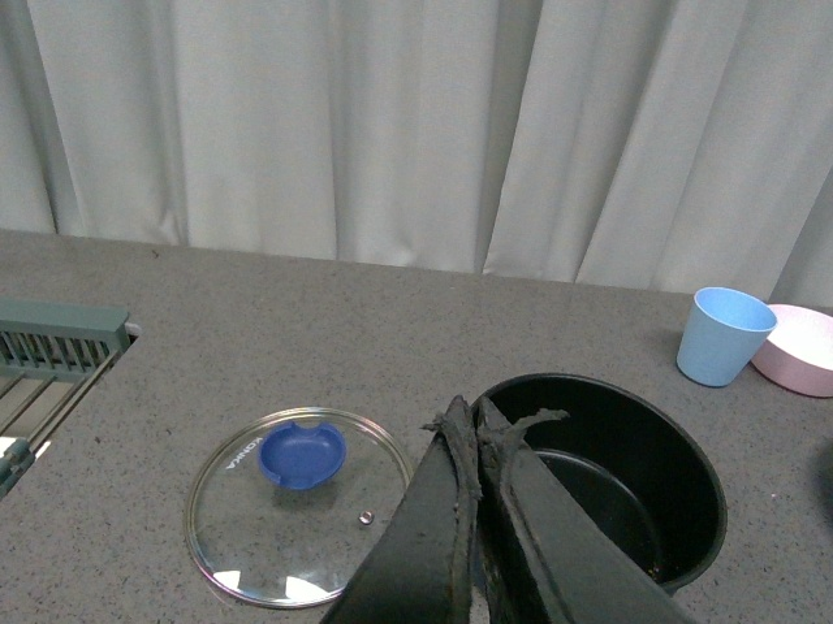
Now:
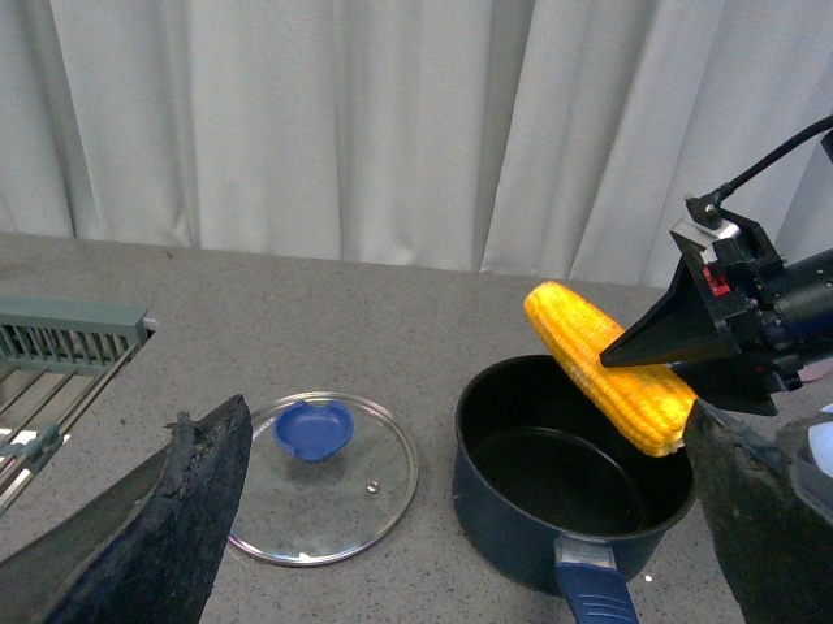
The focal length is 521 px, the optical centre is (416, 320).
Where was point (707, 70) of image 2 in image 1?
[729, 63]
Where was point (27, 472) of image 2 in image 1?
out of view
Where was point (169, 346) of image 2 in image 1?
[152, 354]
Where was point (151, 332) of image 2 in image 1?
[133, 337]
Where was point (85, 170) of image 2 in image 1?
[66, 164]
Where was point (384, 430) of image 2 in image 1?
[379, 451]
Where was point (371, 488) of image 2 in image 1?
[364, 518]
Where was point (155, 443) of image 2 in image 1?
[132, 464]
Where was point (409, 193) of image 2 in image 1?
[408, 190]
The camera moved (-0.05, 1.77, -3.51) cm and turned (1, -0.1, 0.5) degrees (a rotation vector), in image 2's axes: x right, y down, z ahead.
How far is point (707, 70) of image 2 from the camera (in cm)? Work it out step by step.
In image 1: (729, 63)
Lens distortion: small
Without the rotation = (729, 63) rotated by (-1, 0.1, -0.5) degrees = (725, 71)
Disparity in x = 725 - 707 = 18 px
Pixels from centre = 725 - 416 = 309 px
Depth = (focal length · move right - pixels from centre · move ahead) / disparity = (521 · (-0.05) - 309 · (-3.51)) / 18 = (-26.05 - (-1084.59)) / 18 = 1058.54 / 18 = 58.8 cm
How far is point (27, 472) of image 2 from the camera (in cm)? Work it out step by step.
In image 1: out of view, so can't triangulate
Estimated depth ≈ 44.6 cm
